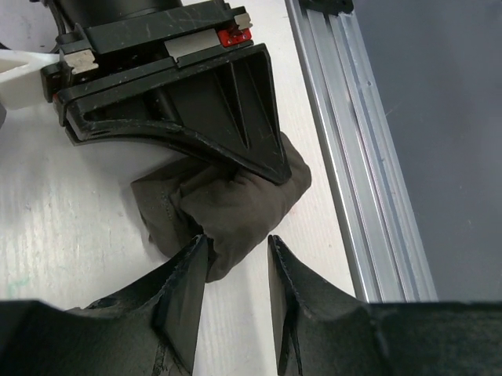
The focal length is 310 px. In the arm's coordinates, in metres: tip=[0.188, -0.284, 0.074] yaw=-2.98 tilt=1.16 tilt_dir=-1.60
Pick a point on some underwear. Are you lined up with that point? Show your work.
Underwear: at (228, 204)
Spot straight below the gripper: (225, 244)
Gap right in the picture ≈ 0.002 m
Gap up in the picture ≈ 0.023 m
Picture right, in the arm's axes = (cos(yaw), sin(yaw)) = (cos(-2.98), sin(-2.98)) = (-0.987, -0.161)
Picture up, in the arm's axes = (-sin(yaw), cos(yaw)) = (0.161, -0.987)
Move = gap right · picture right + gap up · picture up = 0.002 · (-0.987, -0.161) + 0.023 · (0.161, -0.987) = (0.002, -0.023) m
Goal = tip + move = (0.188, -0.284) + (0.002, -0.023) = (0.190, -0.307) m
Distance to move = √(0.002² + (-0.023)²) = 0.023 m
Lined up (within 0.02 m)? 0.023 ≥ 0.02, so no
